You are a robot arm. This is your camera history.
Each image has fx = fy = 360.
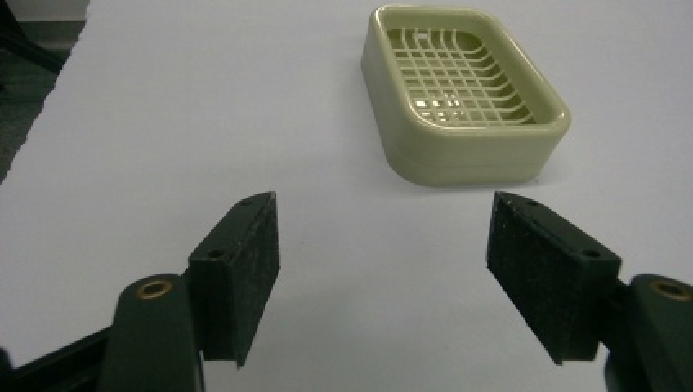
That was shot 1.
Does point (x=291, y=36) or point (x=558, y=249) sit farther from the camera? point (x=291, y=36)
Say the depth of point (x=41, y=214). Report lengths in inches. 5.9
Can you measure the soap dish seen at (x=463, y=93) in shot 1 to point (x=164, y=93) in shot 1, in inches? 6.8
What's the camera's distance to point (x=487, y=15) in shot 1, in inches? 8.9
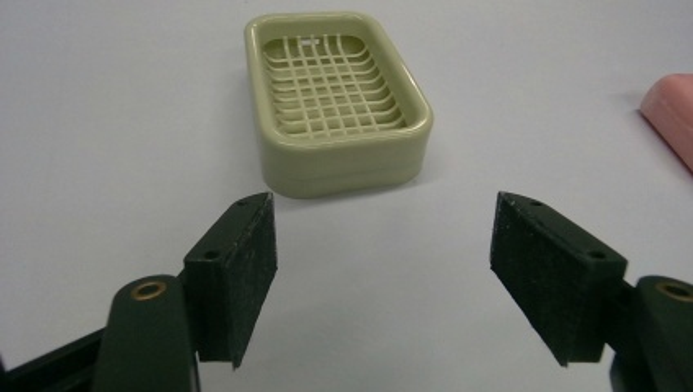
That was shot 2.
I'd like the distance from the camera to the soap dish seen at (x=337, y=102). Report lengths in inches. 8.0
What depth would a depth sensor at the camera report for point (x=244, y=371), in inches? 5.0
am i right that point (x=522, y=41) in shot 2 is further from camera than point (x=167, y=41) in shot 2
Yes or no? Yes
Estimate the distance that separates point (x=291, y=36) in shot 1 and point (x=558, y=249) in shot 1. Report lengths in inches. 9.1
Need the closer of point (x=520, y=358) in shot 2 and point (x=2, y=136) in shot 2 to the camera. point (x=520, y=358) in shot 2
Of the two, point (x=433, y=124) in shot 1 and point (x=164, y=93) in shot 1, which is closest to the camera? point (x=433, y=124) in shot 1
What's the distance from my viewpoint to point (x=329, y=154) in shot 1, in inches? 7.2
